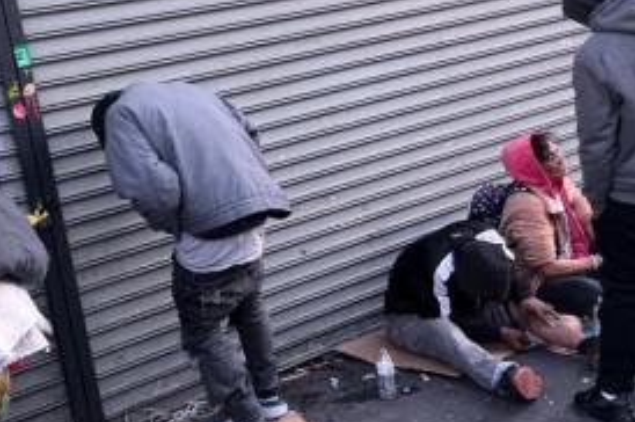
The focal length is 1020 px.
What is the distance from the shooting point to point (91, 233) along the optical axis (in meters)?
4.63

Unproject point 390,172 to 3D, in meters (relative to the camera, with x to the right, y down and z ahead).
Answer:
(0.41, -0.21, 5.84)

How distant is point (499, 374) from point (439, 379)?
16.9 inches

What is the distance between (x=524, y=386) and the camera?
185 inches

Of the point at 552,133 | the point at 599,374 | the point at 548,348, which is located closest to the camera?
the point at 599,374

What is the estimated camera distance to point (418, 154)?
5985mm

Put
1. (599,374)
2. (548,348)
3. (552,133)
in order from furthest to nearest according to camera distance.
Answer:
(552,133), (548,348), (599,374)

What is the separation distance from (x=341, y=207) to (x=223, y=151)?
1.50 metres

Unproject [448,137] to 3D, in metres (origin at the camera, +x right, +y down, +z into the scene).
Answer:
(0.76, -0.42, 6.14)

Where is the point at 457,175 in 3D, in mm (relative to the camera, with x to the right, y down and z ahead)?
(830, -207, 6202)

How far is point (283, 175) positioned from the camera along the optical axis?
17.6 ft

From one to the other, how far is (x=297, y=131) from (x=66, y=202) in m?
1.38

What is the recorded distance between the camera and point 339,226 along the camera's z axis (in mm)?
5607

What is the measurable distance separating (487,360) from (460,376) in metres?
0.24

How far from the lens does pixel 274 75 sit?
17.4 ft

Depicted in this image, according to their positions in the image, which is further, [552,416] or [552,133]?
[552,133]

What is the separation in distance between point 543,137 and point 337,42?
1.19 meters

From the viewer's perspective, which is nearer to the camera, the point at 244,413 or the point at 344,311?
the point at 244,413

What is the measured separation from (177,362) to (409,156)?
6.14ft

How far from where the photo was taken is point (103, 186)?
184 inches

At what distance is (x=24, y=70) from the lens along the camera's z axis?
436 centimetres

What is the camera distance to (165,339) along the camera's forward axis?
4.93 meters

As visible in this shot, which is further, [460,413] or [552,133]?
[552,133]
